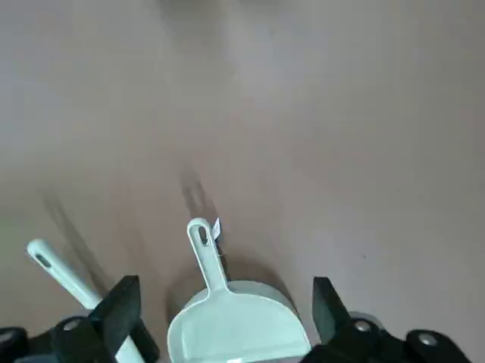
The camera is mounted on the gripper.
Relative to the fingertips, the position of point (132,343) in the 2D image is lower.
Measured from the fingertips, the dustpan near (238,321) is 39.0 cm away.
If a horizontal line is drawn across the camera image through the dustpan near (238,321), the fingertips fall above it.
